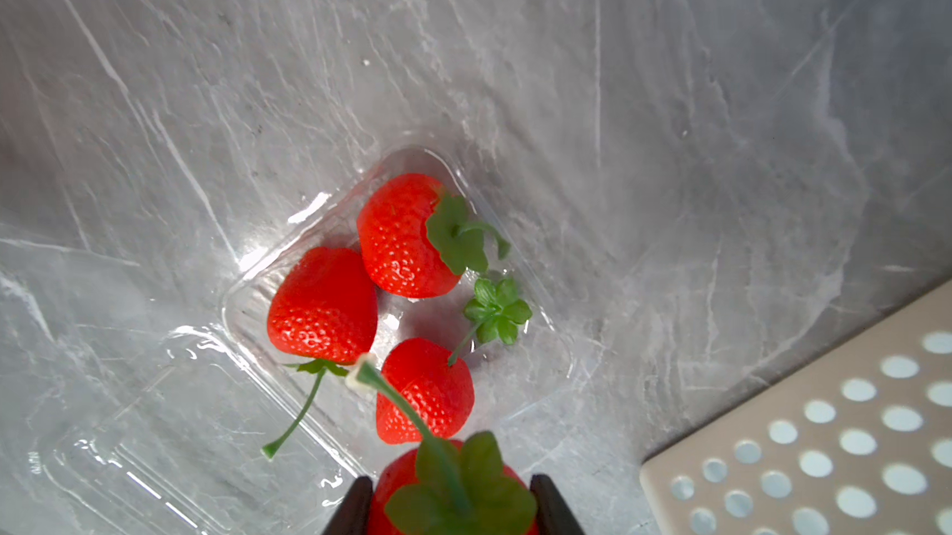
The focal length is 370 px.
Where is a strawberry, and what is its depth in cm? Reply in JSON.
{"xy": [421, 241], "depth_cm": 11.7}
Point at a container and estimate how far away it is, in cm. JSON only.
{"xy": [170, 470], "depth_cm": 19.9}
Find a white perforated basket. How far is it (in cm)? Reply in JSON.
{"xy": [825, 503], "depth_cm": 12.8}
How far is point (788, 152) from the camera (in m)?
0.136
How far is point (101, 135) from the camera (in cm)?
14.2
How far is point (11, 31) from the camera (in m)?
0.130
